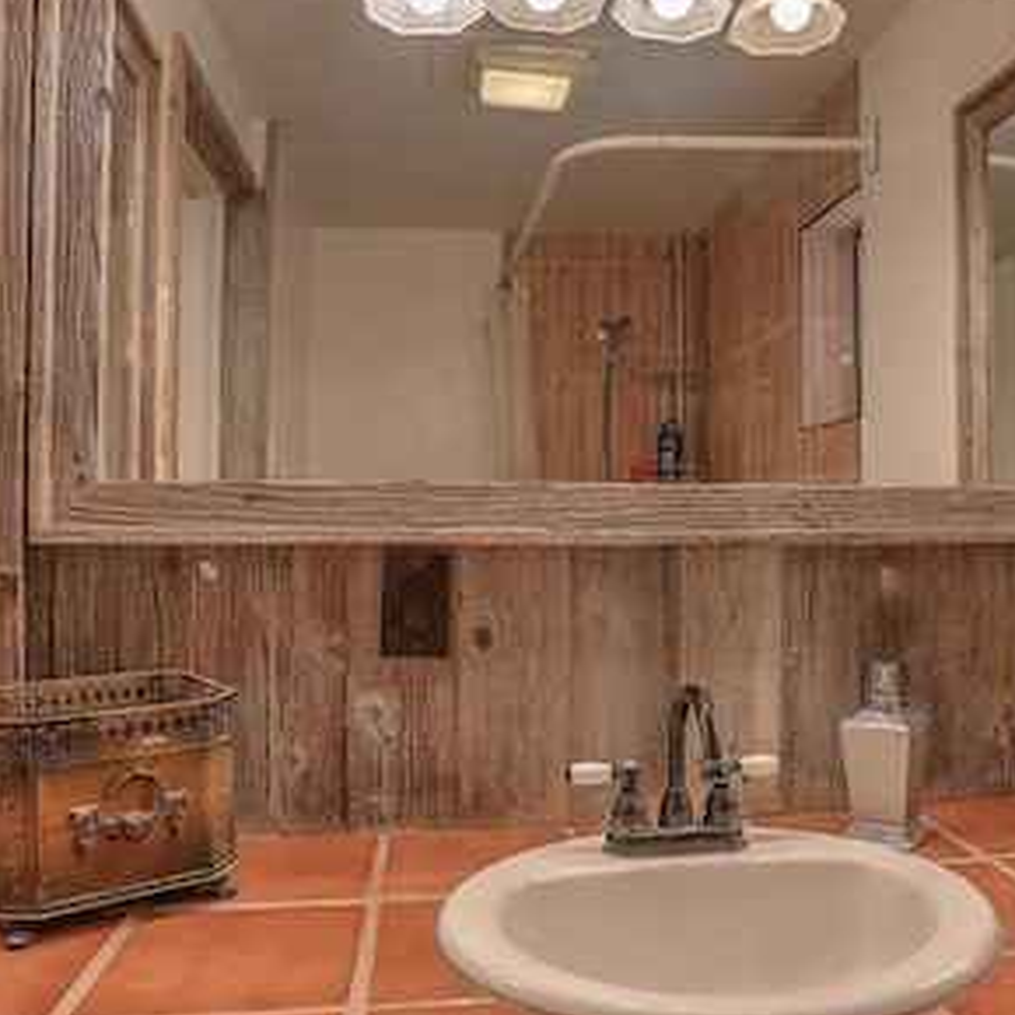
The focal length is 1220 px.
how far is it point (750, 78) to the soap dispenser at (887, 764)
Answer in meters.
0.71
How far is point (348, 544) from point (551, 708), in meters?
0.26
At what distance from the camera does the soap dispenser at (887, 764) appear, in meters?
1.17
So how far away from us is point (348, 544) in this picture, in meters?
1.19
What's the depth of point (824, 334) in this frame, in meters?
1.27
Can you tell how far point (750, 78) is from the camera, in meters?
1.27
